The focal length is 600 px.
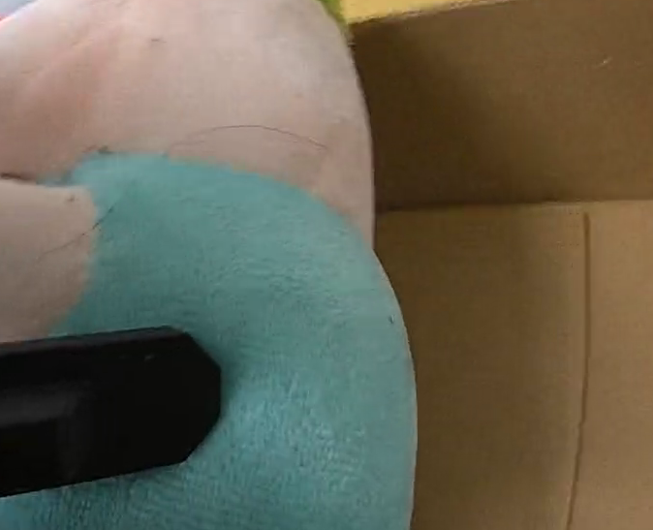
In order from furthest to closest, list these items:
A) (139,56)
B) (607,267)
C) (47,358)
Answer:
1. (607,267)
2. (139,56)
3. (47,358)

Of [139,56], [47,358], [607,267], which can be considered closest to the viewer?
[47,358]

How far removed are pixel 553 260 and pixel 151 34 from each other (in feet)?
0.44

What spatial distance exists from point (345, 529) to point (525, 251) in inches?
5.06

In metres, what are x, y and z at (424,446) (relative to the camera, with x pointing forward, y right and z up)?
(0.163, 0.030, -0.050)

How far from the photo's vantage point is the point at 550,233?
7.31 inches

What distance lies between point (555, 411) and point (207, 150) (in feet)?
0.38

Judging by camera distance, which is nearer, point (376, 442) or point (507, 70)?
point (376, 442)

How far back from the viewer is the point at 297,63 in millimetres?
113

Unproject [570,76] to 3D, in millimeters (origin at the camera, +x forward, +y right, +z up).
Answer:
(146, 68, 51)

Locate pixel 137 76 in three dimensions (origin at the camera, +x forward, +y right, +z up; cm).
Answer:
(10.4, -3.3, 3.6)

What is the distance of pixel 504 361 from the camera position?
170 mm

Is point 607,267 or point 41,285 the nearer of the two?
point 41,285

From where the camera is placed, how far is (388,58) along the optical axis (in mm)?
164

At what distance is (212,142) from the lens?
0.10 m

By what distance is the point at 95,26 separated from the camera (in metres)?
0.10

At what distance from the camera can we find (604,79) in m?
0.14

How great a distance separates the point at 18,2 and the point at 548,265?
740 mm

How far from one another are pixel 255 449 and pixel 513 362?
0.357 ft

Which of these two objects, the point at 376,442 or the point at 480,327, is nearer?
the point at 376,442

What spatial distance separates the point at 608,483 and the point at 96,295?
13.5 centimetres

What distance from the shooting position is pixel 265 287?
88mm

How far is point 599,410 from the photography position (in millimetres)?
151
